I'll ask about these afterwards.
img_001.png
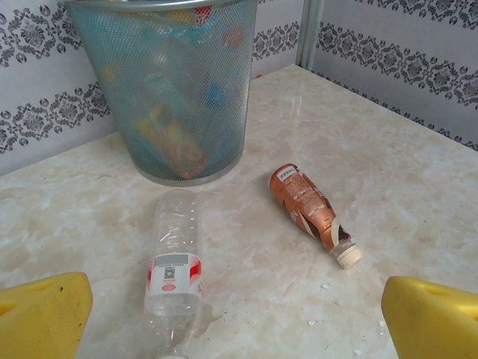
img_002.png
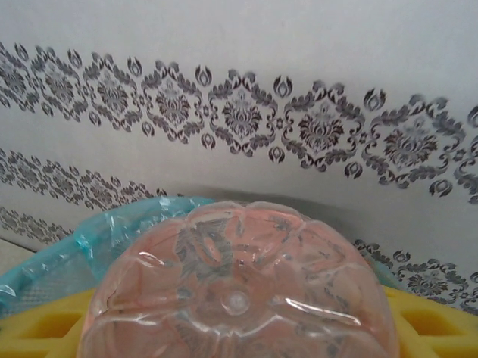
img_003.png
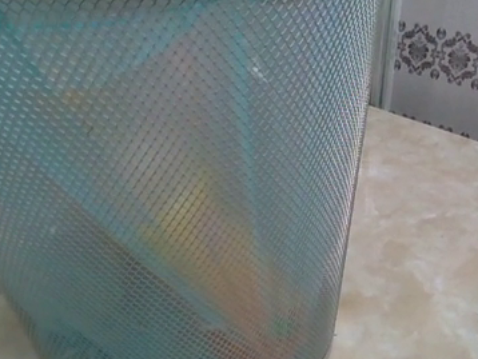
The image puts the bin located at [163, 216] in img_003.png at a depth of 22 cm.
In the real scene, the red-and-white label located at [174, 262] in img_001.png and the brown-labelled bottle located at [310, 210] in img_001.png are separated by 19 cm, point to point.
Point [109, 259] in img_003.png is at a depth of 23 cm.
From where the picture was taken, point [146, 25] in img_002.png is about 21 cm away.
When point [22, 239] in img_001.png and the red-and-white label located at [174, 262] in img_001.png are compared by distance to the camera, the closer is the red-and-white label located at [174, 262] in img_001.png.
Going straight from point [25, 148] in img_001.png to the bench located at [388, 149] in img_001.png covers 68 cm.
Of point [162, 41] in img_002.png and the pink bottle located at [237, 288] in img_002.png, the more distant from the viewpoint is point [162, 41] in img_002.png.
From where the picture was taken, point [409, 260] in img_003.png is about 46 cm away.
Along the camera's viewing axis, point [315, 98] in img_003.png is 21 cm out.
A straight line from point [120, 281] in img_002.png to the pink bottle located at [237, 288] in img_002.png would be 3 cm long.
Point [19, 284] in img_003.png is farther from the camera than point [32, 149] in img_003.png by 6 cm.
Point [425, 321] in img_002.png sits 7 cm from the camera.
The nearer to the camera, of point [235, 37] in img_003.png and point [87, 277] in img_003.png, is point [235, 37] in img_003.png.
